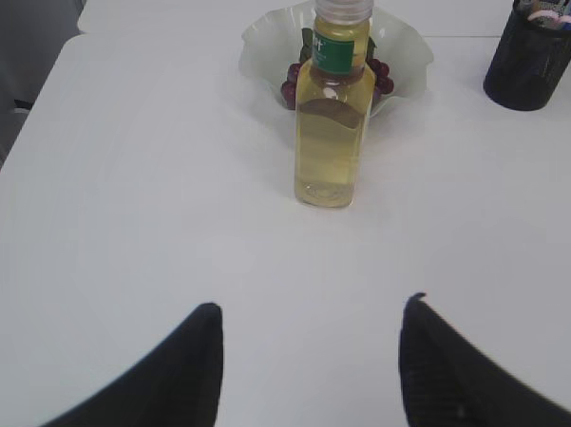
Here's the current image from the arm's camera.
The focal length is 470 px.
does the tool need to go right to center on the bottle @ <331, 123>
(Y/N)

Y

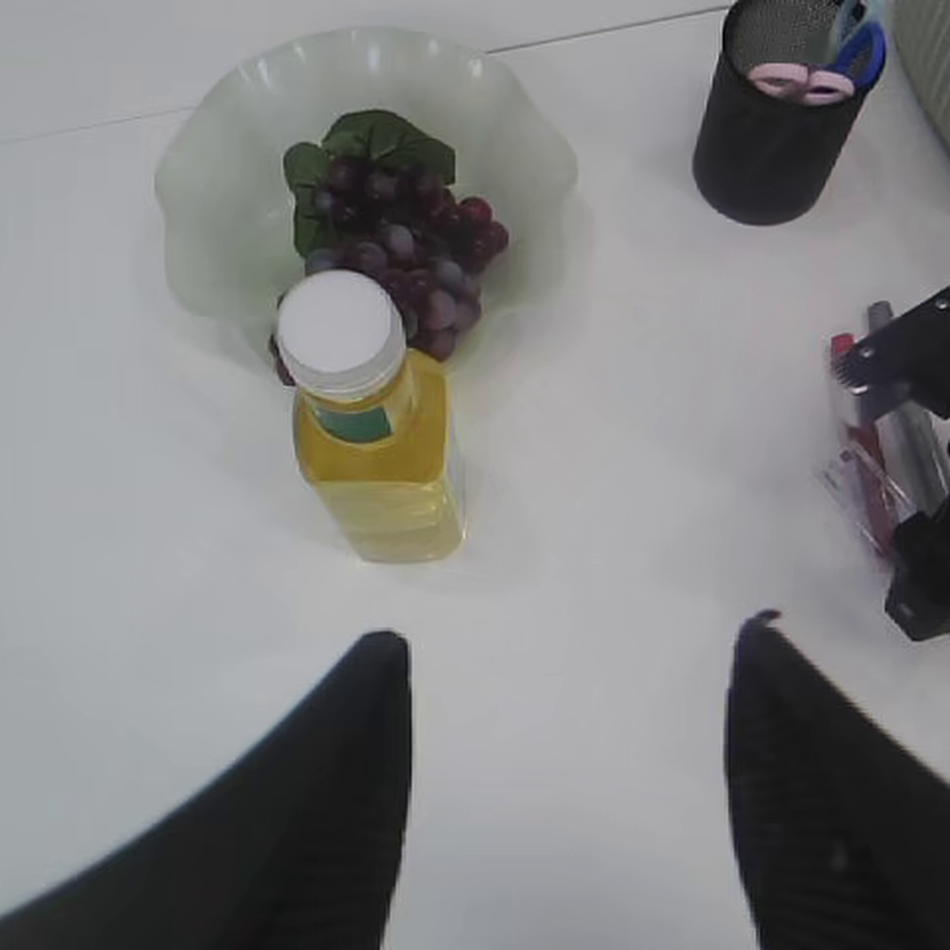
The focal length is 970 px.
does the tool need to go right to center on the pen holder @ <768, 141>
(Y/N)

Y

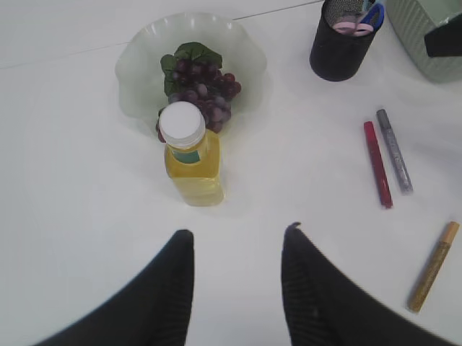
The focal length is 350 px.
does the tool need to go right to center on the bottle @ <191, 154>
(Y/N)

N

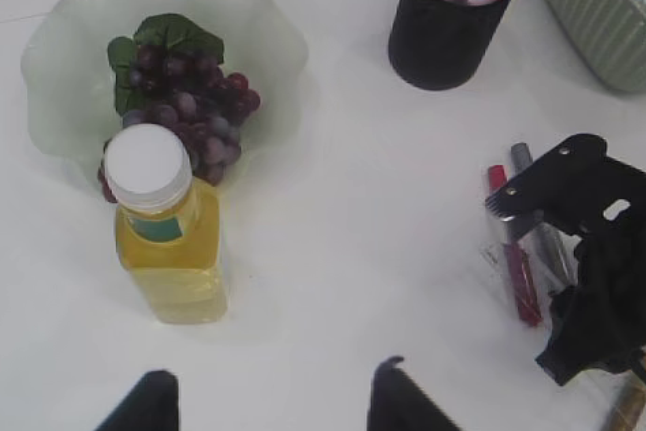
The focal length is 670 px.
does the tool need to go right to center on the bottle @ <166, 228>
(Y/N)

N

